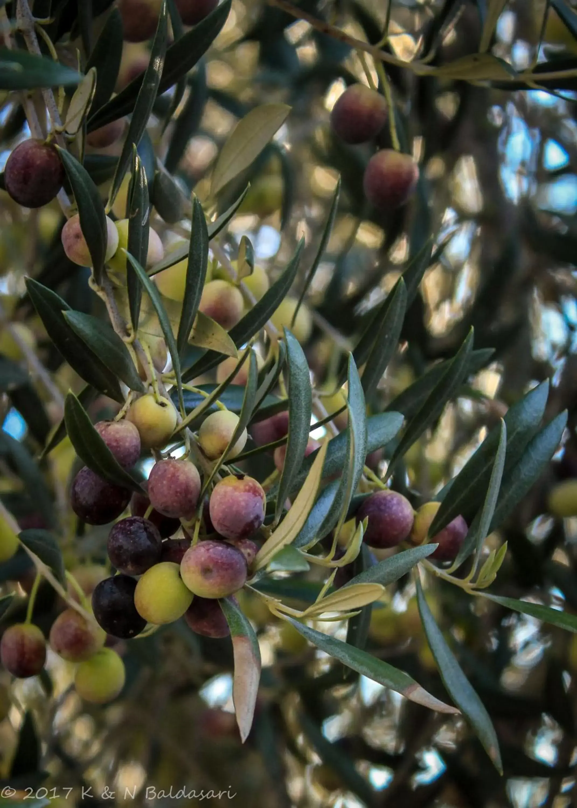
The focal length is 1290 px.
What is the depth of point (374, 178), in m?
0.502
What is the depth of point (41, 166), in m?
0.348
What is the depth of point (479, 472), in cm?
37.6
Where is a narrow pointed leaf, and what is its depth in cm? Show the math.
Location: (296, 416)
Endpoints: (276, 519), (297, 340)
Apparent size = sqrt((297 - 276)^2 + (519 - 340)^2) = 180 px
Actual size: about 4.6 cm
Depth = focal length * actual size / apparent size = 1290 * 4.6 / 180 = 33.0 cm
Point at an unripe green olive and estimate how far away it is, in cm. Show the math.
Location: (162, 594)
Endpoints: (157, 624), (167, 561)
Apparent size = sqrt((167 - 157)^2 + (624 - 561)^2) = 64 px
Actual size: about 1.6 cm
Depth = focal length * actual size / apparent size = 1290 * 1.6 / 64 = 32.2 cm
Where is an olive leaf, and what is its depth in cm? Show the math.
Location: (459, 682)
Endpoints: (417, 577), (501, 772)
Apparent size = sqrt((501 - 417)^2 + (772 - 577)^2) = 212 px
Actual size: about 5.9 cm
Depth = focal length * actual size / apparent size = 1290 * 5.9 / 212 = 35.9 cm
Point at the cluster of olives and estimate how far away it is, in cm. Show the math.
Location: (161, 515)
Endpoints: (168, 622), (170, 404)
Apparent size = sqrt((170 - 168)^2 + (622 - 404)^2) = 218 px
Actual size: about 5.5 cm
Depth = focal length * actual size / apparent size = 1290 * 5.5 / 218 = 32.5 cm
